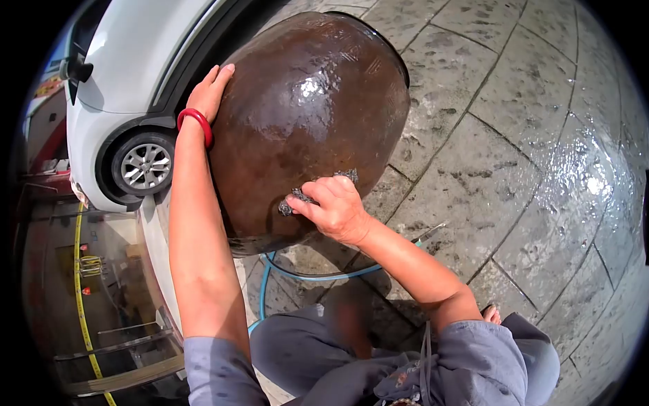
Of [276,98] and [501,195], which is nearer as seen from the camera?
[276,98]

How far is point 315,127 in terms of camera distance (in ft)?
0.905

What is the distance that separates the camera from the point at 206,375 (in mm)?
130

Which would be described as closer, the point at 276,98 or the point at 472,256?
the point at 276,98

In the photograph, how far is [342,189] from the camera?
11.37 inches

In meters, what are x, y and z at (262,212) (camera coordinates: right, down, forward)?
(-0.100, 0.015, 0.332)

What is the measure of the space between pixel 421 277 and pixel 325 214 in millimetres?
183

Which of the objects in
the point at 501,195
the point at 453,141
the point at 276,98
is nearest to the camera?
the point at 276,98

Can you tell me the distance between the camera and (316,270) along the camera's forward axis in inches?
27.84

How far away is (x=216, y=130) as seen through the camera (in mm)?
278

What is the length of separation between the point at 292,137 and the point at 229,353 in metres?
0.271

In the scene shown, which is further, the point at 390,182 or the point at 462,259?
the point at 390,182

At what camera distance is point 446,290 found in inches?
10.73

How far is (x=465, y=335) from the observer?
0.610ft

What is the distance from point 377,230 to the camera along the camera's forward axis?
33.0cm

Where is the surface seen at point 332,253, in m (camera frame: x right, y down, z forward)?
(0.025, 0.164, 0.680)

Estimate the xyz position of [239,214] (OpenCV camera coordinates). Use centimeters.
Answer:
(-14.4, 1.8, 33.7)

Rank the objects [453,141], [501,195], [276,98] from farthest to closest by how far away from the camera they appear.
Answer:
[453,141] > [501,195] > [276,98]

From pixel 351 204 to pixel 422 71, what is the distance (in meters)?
0.580

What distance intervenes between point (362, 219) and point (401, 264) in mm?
97

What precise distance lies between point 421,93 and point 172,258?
723mm

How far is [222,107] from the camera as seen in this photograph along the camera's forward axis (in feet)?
0.883

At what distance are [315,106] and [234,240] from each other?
28.7 cm
